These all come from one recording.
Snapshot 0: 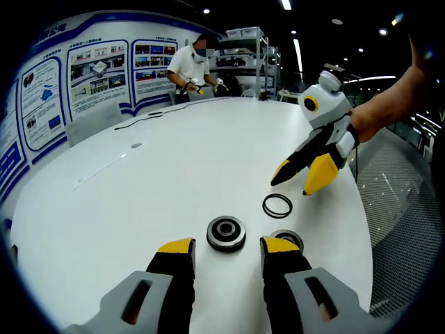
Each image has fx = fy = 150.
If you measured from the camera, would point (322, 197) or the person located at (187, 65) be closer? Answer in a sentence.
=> Of point (322, 197) and the person located at (187, 65), the one in front from the camera's view is point (322, 197).
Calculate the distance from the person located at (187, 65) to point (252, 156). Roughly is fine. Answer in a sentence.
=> The real-world distance between the person located at (187, 65) and point (252, 156) is approximately 143cm.
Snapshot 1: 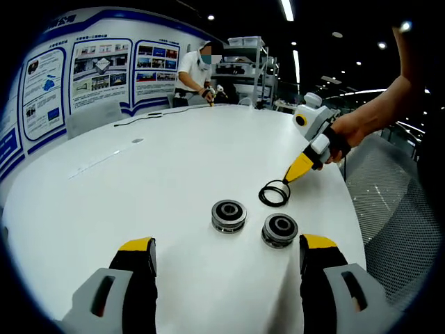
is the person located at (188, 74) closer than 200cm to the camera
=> Yes.
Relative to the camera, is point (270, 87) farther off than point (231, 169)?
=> Yes.
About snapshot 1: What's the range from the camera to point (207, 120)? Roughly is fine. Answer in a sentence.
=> Point (207, 120) lies at roughly 69cm from the camera.
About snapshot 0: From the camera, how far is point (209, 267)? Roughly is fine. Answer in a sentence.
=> The photo places point (209, 267) at a depth of 13cm.
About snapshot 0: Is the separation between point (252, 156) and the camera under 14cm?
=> No.
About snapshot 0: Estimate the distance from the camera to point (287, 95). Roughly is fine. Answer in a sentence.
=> The distance from the camera to point (287, 95) is 370cm.
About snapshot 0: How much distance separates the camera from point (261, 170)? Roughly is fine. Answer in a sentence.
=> As far as I can tell, point (261, 170) is 28cm from the camera.
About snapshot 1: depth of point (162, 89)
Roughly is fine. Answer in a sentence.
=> The estimated depth of point (162, 89) from the camera is 208cm.
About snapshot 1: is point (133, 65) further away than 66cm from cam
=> Yes.
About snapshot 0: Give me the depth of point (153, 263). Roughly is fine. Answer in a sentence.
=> Along the camera's viewing axis, point (153, 263) is 7cm out.
